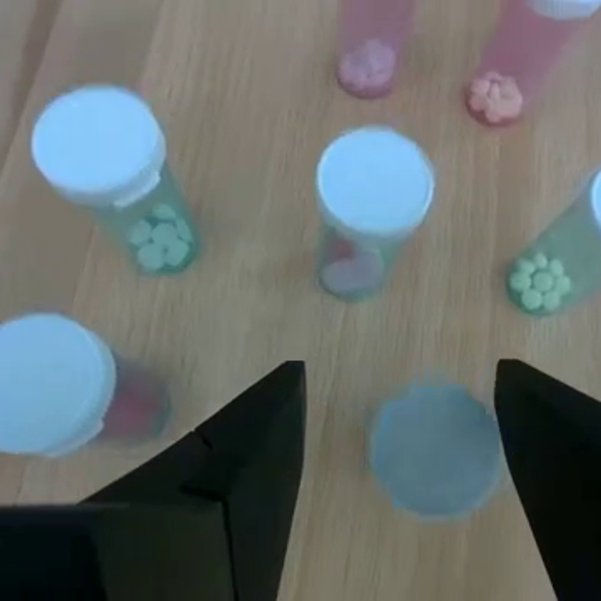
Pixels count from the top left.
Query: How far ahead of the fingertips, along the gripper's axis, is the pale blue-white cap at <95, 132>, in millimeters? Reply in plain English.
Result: About 24 mm along the axis.
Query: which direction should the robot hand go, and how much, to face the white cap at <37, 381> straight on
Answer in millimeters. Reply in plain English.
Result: 71 mm left and 6 mm up to line up with the white cap at <37, 381>.
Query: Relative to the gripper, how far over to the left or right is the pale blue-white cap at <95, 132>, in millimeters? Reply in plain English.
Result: 67 mm left, approximately.
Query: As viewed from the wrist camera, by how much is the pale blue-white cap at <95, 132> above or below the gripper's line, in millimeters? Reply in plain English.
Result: Shift 48 mm up to line up.
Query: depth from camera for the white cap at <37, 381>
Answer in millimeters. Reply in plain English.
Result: 100 mm.
